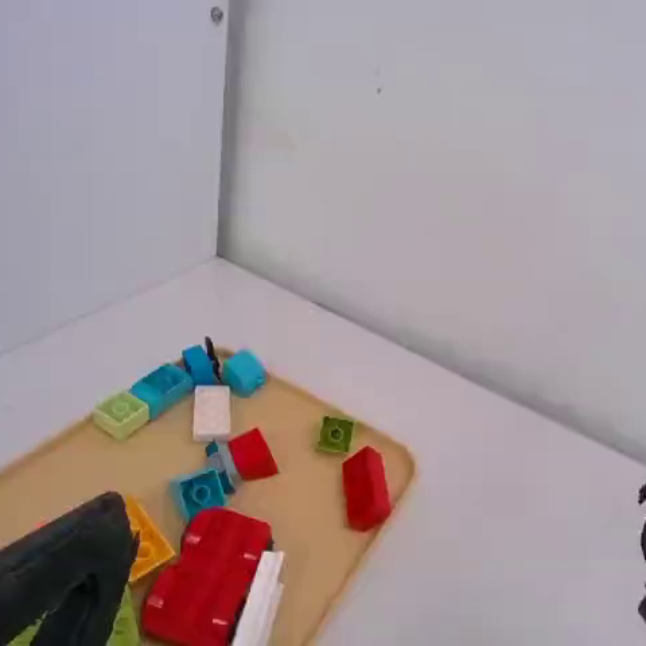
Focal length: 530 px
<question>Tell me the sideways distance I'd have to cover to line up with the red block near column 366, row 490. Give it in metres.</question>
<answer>0.016 metres left.</answer>
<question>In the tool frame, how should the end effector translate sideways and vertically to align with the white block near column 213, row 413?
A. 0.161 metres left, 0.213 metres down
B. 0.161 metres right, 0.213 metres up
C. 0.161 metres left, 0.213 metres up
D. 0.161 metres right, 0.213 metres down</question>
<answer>A</answer>
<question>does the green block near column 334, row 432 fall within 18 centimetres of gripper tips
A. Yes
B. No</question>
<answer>B</answer>
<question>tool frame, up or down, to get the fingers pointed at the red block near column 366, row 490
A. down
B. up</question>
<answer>A</answer>
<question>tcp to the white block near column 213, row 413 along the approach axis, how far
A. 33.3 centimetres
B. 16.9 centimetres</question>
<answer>A</answer>
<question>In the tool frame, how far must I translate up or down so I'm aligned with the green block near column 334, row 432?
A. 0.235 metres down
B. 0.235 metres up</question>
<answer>A</answer>
